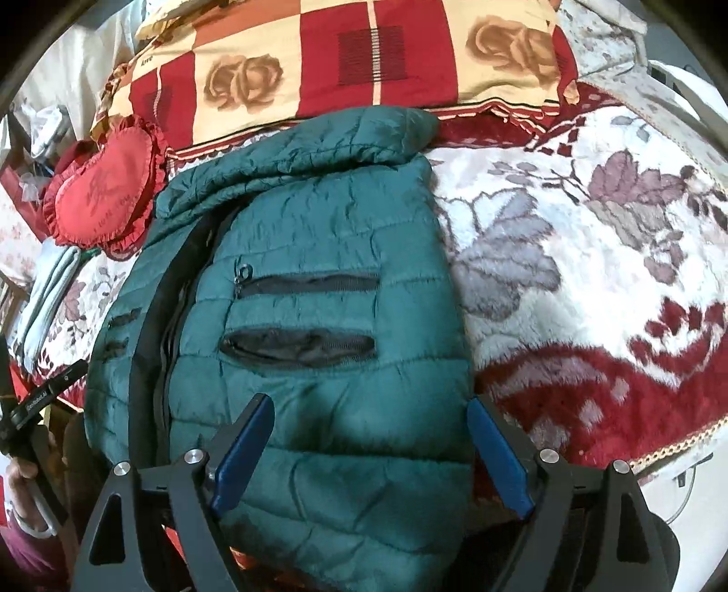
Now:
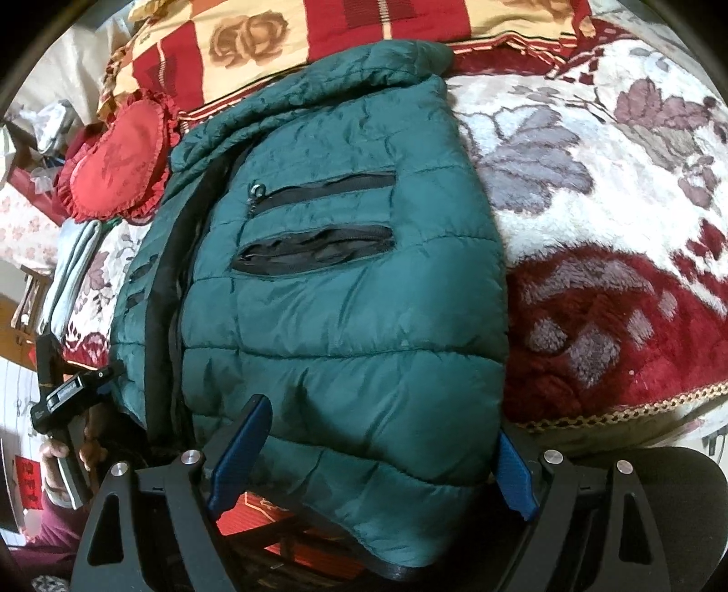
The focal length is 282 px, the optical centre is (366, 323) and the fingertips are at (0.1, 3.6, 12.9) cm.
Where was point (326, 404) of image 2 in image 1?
[317, 491]
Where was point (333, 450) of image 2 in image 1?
[323, 526]
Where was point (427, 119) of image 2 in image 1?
[411, 217]
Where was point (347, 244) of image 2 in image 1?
[333, 349]
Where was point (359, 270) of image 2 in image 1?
[345, 381]
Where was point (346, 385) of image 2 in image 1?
[336, 477]
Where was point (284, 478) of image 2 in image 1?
[276, 544]
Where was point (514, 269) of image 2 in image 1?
[480, 372]
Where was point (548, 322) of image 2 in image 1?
[507, 416]
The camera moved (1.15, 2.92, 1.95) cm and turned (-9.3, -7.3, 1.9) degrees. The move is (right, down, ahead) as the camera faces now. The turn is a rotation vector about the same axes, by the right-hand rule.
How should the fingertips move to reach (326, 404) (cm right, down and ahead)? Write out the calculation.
In image 1: (317, 491)
Lens distortion: too large to triangulate
Depth by eye ≈ 11.6 cm
Right of the camera ≈ -1.7 cm
Down from the camera ≈ 3.5 cm
From the fingertips = (right, down, depth) - fingertips = (-1.7, 3.5, 11.6) - (0.1, 3.6, 12.9) = (-1.8, -0.1, -1.3) cm
Between the fingers? yes
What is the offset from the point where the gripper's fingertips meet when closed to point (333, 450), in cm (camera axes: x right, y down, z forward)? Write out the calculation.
In image 1: (323, 526)
Lens distortion: too large to triangulate
Depth by eye ≈ 11.4 cm
Right of the camera ≈ -1.5 cm
Down from the camera ≈ 5.6 cm
From the fingertips = (right, down, depth) - fingertips = (-1.5, 5.6, 11.4) - (0.1, 3.6, 12.9) = (-1.6, 2.0, -1.5) cm
Between the fingers? maybe
